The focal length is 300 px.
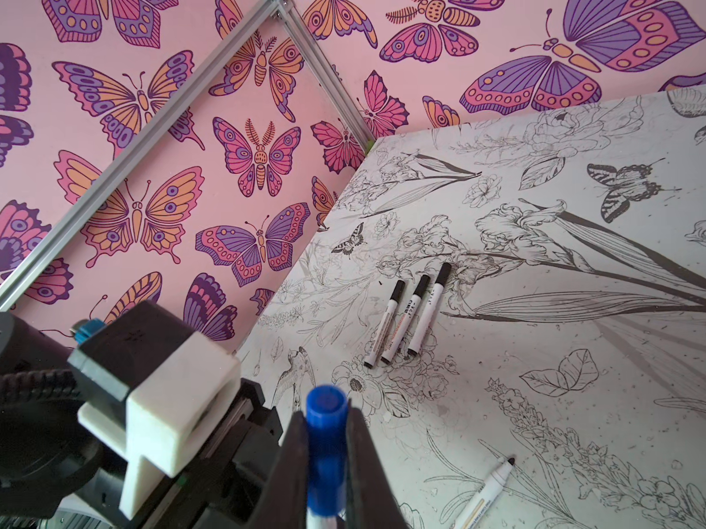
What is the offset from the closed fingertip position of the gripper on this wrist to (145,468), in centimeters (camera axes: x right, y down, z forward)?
(-6.5, 2.1, 0.8)

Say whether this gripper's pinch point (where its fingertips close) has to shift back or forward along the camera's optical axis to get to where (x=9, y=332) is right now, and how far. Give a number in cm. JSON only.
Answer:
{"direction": "forward", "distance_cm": 3.0}

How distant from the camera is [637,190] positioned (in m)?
0.376

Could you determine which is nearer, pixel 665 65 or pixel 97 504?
pixel 97 504

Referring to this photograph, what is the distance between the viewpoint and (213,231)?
0.642m

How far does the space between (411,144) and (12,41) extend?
72.0 cm

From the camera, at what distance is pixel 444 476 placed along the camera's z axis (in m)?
0.326

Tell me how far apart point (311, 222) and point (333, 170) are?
148 millimetres

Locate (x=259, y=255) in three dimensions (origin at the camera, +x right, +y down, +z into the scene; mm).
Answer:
(-236, -22, 723)

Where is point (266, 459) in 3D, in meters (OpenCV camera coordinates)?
(-0.042, 0.088, 0.142)

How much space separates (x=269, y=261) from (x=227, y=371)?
0.667 metres

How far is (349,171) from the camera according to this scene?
84.9 cm

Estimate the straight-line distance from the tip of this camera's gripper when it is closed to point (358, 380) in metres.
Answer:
0.367

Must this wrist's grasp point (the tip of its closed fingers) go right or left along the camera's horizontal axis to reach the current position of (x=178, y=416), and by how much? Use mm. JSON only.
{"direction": "left", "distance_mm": 41}

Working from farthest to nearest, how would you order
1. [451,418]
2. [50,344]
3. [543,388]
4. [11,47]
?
[11,47], [451,418], [543,388], [50,344]

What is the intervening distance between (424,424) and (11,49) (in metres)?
0.781

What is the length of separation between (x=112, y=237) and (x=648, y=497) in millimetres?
765

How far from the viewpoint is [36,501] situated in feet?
0.453

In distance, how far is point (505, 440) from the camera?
0.316m

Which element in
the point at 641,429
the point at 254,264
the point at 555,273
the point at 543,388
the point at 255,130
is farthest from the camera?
the point at 254,264

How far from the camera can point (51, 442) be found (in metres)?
0.134

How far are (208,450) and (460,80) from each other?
657 mm

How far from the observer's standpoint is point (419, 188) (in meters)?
0.595

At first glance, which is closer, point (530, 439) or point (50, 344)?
point (50, 344)

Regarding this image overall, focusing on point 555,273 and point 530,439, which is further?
point 555,273

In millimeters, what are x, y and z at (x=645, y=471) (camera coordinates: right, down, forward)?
(225, 151, 260)

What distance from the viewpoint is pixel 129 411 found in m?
0.085
